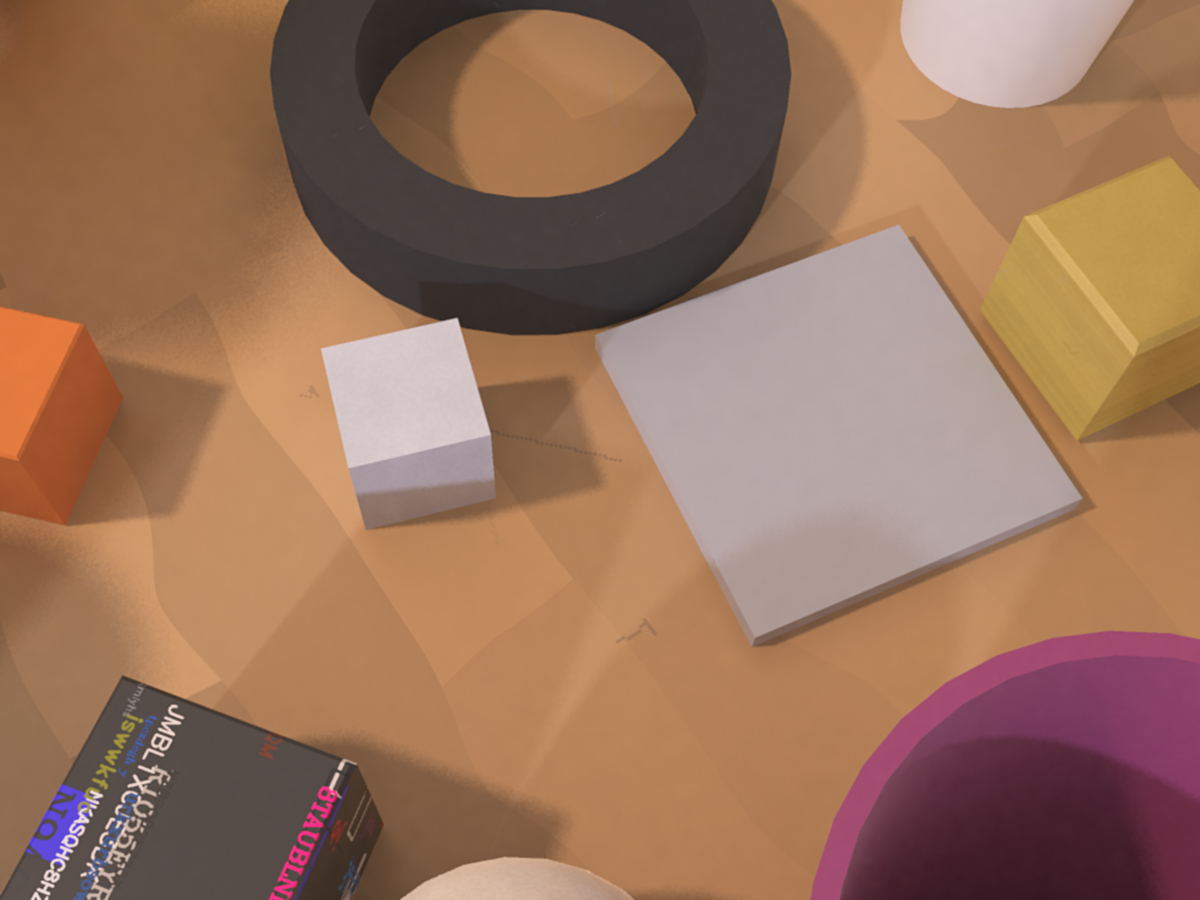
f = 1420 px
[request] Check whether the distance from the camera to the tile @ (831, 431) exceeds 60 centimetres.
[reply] no
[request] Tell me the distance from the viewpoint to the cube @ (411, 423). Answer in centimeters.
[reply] ~25.8 centimetres
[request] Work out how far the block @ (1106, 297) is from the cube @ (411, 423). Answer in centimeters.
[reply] ~13.1 centimetres
